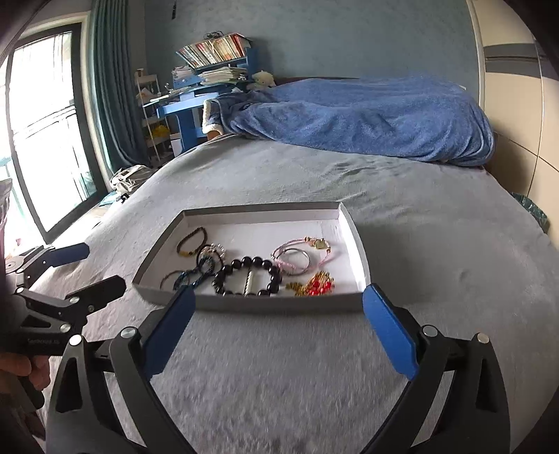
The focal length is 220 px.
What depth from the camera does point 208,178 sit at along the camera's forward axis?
589mm

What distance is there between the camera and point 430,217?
0.36 meters

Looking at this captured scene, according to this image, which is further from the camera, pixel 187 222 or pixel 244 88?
pixel 244 88

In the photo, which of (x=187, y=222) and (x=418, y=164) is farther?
(x=418, y=164)

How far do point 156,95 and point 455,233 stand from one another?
2504 millimetres

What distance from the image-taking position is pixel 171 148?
196.5 centimetres

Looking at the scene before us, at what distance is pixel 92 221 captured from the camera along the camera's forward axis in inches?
48.67

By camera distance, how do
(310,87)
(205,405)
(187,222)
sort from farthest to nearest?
1. (310,87)
2. (187,222)
3. (205,405)

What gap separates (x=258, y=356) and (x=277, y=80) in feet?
5.79

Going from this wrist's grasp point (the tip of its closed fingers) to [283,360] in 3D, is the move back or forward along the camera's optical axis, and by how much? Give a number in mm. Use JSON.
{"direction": "forward", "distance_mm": 53}

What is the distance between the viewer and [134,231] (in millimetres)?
391

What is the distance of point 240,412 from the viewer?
0.14 meters

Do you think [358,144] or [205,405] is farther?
[358,144]

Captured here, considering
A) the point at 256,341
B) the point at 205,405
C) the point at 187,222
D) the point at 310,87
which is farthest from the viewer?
the point at 310,87

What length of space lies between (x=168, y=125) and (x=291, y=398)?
7.919ft

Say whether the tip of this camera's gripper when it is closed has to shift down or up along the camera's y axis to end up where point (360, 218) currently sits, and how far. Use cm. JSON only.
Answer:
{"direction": "up", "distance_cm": 5.7}

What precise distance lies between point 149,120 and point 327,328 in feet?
7.60

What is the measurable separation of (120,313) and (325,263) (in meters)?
0.30

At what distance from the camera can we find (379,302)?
94 millimetres

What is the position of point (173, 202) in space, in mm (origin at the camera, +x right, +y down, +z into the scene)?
(-256, -68, 491)

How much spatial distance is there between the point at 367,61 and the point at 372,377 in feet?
5.87

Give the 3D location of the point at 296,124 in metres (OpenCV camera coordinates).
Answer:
(0.088, -0.461, 0.871)

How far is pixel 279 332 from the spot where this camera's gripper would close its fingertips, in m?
0.11

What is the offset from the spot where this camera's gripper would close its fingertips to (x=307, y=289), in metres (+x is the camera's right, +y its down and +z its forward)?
(0.035, 0.034, 0.114)

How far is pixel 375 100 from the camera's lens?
787 mm

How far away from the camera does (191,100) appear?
49.88 inches

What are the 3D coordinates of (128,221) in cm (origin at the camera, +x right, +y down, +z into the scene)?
(-35.1, -1.8, 42.1)
